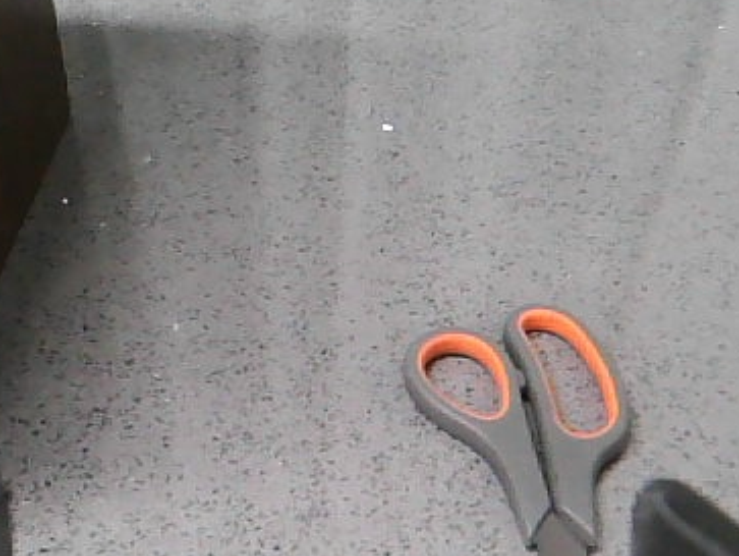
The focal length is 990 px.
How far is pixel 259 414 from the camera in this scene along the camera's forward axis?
14.03 inches

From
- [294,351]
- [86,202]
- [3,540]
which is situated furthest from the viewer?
[86,202]

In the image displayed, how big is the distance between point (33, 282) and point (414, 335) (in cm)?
15.5

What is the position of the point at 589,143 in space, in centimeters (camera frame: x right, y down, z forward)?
(10.8, -6.6, 49.4)

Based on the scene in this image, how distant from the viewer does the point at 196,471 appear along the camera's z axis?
33.6 cm

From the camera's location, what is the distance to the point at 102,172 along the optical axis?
1.500 feet

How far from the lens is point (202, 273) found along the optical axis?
0.410m

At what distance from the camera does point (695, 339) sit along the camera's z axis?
397mm

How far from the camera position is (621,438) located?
0.346 meters

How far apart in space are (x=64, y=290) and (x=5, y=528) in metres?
0.310

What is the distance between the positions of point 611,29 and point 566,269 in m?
0.218

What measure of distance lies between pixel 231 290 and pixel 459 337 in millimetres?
96

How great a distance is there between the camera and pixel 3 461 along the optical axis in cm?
33.4

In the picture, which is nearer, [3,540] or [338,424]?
[3,540]

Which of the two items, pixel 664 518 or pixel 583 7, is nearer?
pixel 664 518

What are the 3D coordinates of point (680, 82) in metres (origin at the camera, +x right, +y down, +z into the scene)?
(0.166, -0.104, 0.541)

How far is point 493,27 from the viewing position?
578 millimetres

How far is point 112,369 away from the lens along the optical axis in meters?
0.368

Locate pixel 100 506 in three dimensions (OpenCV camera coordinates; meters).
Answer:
(-0.088, 0.074, 0.324)

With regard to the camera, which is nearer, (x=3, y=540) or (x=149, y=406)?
(x=3, y=540)

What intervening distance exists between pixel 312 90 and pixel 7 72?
172 millimetres

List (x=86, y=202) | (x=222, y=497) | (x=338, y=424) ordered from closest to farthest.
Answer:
(x=222, y=497) → (x=338, y=424) → (x=86, y=202)

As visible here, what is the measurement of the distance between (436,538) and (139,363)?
0.423 feet
